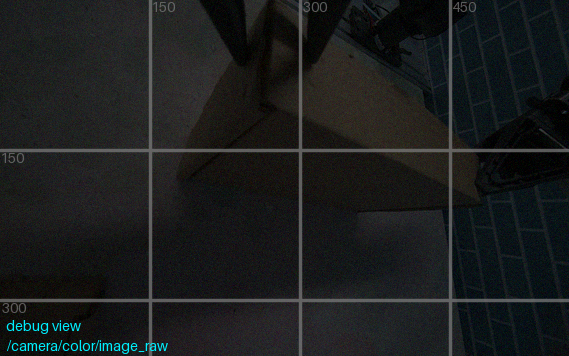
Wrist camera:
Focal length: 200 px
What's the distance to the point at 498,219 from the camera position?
52 cm
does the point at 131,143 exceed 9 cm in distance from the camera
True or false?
true
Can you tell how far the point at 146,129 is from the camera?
19 cm
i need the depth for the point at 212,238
21 cm
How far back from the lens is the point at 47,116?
16 cm
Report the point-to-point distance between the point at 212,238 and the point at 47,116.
16 cm
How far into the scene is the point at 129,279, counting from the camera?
17 cm
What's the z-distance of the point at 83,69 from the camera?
17 cm
